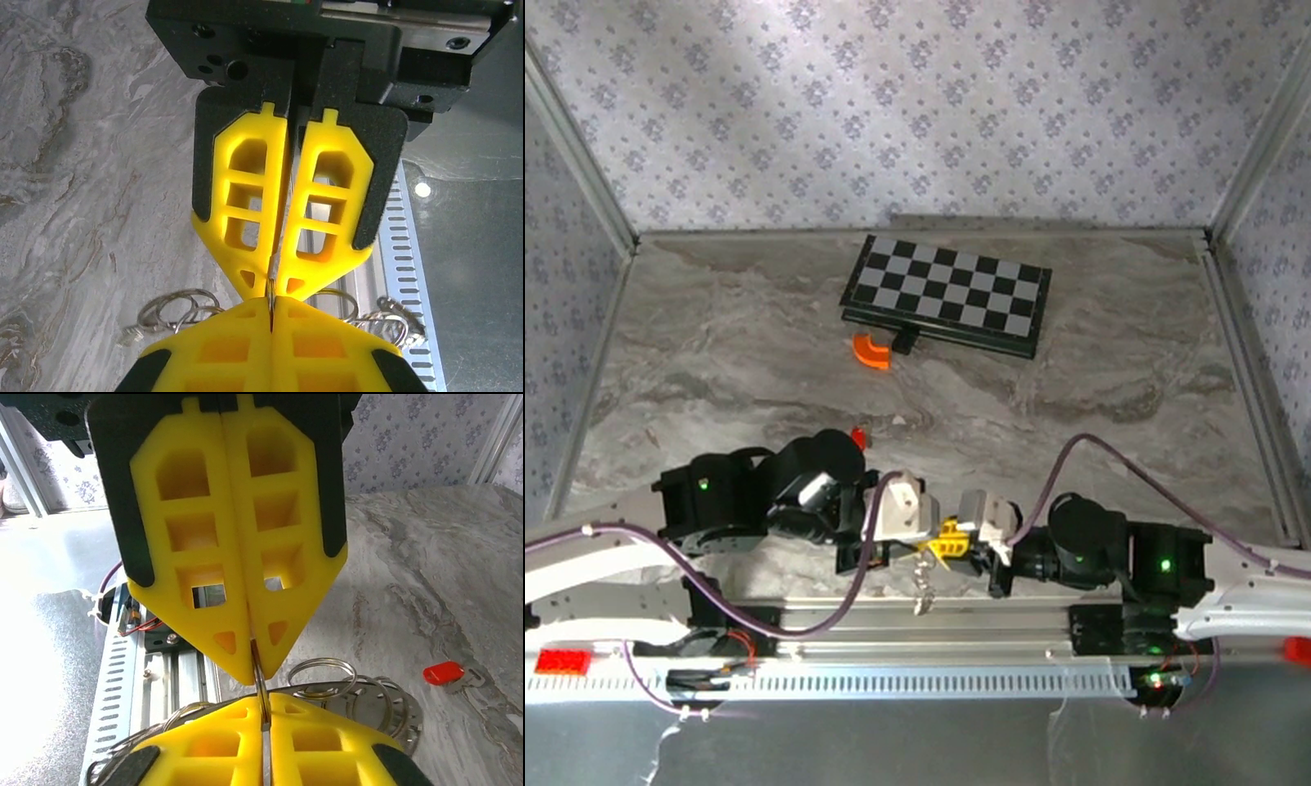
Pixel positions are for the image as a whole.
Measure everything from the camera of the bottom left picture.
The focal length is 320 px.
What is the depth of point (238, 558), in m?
0.073
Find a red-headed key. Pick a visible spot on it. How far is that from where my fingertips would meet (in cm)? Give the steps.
Where the fingertips would meet: at (266, 711), depth ≈ 9.3 cm
Red-headed key: at (446, 673), depth ≈ 35.3 cm
Forward = object depth - fingertip depth = 35.3 - 9.3 = 26.0 cm
Right of the fingertips ≈ 20.4 cm
Down from the fingertips ≈ 5.8 cm
Straight-line distance = √(forward² + right² + down²) = √(26.0² + 20.4² + 5.8²) = 33.6 cm
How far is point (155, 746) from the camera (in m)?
0.064
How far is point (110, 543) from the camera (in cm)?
55.5
